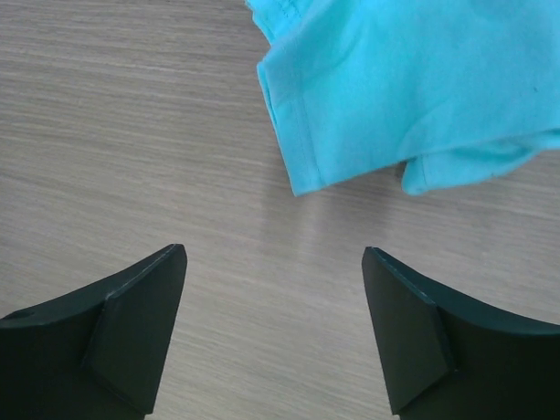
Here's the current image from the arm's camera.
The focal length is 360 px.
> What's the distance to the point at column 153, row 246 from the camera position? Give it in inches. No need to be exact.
approx. 11 in
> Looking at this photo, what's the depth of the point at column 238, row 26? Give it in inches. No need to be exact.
approx. 9 in
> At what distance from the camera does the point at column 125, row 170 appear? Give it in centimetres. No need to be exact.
approx. 27 cm
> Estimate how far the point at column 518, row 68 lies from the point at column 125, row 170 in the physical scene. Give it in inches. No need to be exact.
approx. 10 in
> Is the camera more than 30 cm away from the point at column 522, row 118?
no
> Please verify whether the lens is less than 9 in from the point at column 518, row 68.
yes
